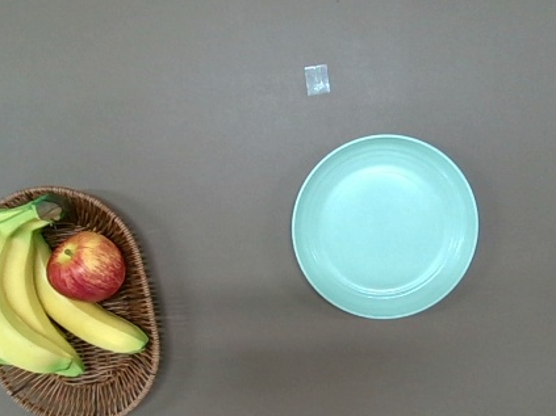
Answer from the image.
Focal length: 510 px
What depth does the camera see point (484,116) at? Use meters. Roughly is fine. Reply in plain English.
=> From the viewpoint of this photo, point (484,116) is 0.55 m away.
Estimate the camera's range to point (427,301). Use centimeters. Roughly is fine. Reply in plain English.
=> Point (427,301) appears at a camera distance of 54 cm.
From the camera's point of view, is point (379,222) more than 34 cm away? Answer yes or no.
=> yes
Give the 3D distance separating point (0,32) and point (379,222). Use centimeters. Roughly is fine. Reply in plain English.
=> Between point (0,32) and point (379,222), the distance is 47 cm.
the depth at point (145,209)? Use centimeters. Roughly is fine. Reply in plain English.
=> The estimated depth of point (145,209) from the camera is 58 cm.
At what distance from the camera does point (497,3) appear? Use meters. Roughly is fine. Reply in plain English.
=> Point (497,3) lies at roughly 0.54 m from the camera.
